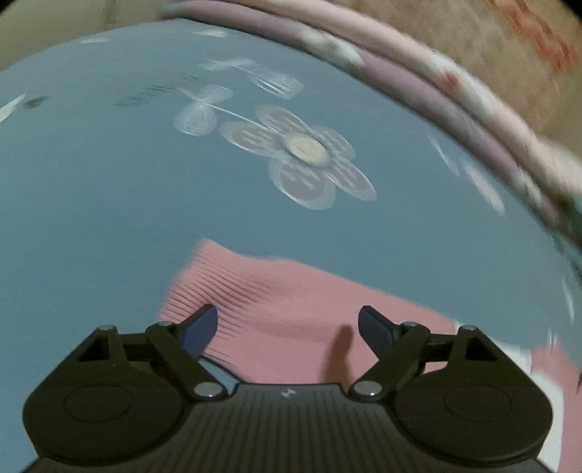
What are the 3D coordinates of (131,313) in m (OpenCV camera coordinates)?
(-0.087, 0.038, 0.130)

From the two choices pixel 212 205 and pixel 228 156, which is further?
pixel 228 156

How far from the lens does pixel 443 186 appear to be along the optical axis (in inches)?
14.94

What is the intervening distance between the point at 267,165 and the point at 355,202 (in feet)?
0.30

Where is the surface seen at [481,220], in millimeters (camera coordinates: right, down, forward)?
(328, -43, 372)

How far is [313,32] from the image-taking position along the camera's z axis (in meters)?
0.61

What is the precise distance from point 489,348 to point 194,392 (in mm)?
96

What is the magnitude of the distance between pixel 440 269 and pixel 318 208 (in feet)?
0.47

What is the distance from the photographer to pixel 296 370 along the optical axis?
5.60 inches

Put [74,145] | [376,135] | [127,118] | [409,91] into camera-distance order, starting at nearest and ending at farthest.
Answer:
[74,145]
[127,118]
[376,135]
[409,91]

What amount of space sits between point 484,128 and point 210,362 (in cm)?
88.7

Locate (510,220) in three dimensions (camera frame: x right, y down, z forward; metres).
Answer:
(0.510, -0.058, 0.464)

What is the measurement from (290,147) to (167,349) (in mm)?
247

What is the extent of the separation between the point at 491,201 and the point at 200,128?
57.1 centimetres

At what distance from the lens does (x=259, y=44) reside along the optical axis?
1.804ft

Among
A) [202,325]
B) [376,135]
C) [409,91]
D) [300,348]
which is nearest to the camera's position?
[202,325]

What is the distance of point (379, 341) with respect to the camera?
124 millimetres

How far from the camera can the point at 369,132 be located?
1.268ft

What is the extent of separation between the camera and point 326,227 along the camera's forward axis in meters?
0.22

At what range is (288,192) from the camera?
233 mm

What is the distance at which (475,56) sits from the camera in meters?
1.26

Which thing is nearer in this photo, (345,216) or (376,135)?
(345,216)
